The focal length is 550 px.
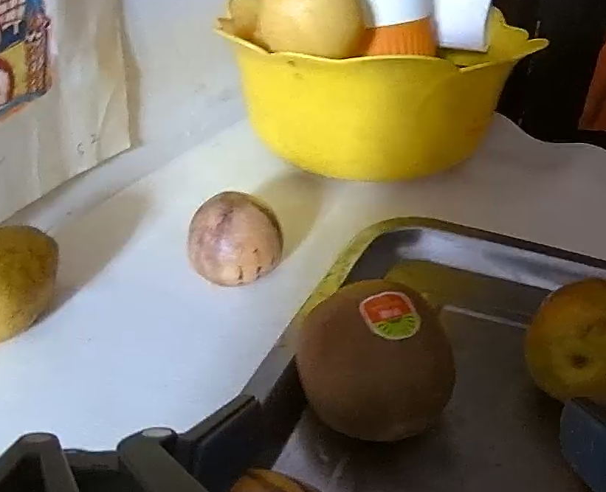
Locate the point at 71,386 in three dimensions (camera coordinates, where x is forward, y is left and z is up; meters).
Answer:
(0.223, 0.105, -0.060)

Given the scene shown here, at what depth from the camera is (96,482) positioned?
0.284ft

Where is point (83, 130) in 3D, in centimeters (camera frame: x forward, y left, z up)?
(31.1, 13.7, 7.0)

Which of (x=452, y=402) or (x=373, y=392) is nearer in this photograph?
(x=373, y=392)

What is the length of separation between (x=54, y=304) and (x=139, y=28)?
0.591ft

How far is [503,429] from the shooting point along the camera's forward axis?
198 millimetres

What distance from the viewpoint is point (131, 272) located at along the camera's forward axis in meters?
0.29

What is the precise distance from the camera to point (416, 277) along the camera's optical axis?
0.28 m

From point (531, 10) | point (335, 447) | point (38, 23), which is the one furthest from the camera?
point (531, 10)

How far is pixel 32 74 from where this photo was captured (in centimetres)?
26.2

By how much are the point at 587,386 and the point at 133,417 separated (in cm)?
17.9

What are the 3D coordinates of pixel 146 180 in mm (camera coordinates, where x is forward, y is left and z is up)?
(364, 108, 45)

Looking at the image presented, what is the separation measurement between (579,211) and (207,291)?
240 millimetres

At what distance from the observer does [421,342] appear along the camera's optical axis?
18.0 centimetres

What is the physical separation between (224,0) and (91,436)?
0.31m

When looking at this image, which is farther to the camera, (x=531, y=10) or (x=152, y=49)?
(x=531, y=10)

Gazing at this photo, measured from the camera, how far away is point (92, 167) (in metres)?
0.33

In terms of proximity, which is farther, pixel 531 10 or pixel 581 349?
pixel 531 10

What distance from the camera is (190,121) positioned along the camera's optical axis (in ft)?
1.30

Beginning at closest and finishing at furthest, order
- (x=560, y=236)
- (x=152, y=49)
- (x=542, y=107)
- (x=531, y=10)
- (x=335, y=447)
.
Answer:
(x=335, y=447), (x=560, y=236), (x=152, y=49), (x=531, y=10), (x=542, y=107)

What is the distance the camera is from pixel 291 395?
0.687ft

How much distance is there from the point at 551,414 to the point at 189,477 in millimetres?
170

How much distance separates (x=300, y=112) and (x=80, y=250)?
0.15 m
